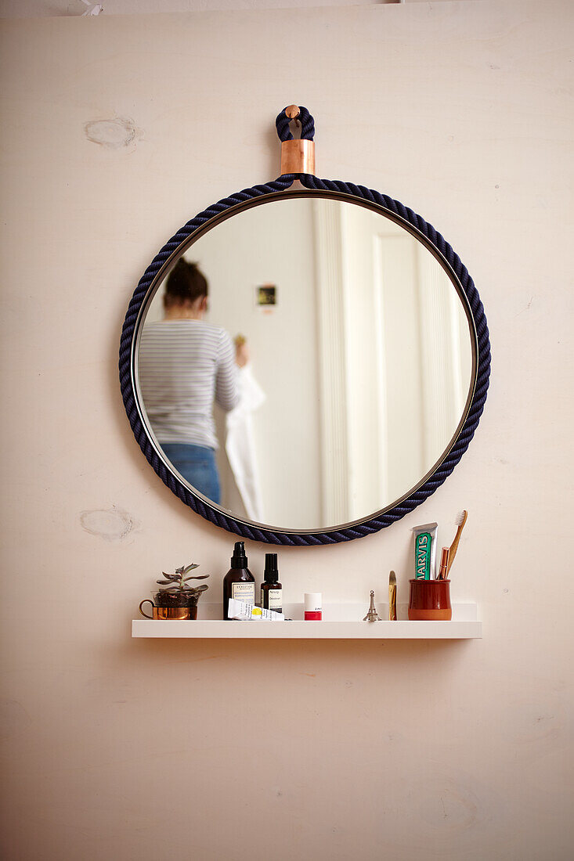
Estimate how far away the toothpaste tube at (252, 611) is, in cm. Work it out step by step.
Edges: (227, 608), (283, 615)
Actual size across the view ≈ 9.0 cm
Apparent size = √((283 - 227)² + (615 - 608)²) = 56 px
Focal length ≈ 690 px
Depth = focal length · actual size / apparent size = 690 · 9.0 / 56 = 110.9 cm
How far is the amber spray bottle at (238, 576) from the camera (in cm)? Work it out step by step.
Edges: (242, 542), (225, 620)
Actual size across the view ≈ 13.0 cm
Apparent size = √((242 - 225)² + (620 - 542)²) = 80 px
Depth = focal length · actual size / apparent size = 690 · 13.0 / 80 = 112.1 cm
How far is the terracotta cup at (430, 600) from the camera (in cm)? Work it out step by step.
Edges: (409, 600), (450, 600)
Actual size across the view ≈ 6.6 cm
Apparent size = 450 - 409 = 41 px
Depth = focal length · actual size / apparent size = 690 · 6.6 / 41 = 111.1 cm
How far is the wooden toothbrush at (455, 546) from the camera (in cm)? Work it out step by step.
Edges: (466, 511), (446, 575)
Actual size across the view ≈ 11.0 cm
Apparent size = √((466 - 446)² + (575 - 511)²) = 67 px
Depth = focal length · actual size / apparent size = 690 · 11.0 / 67 = 113.3 cm
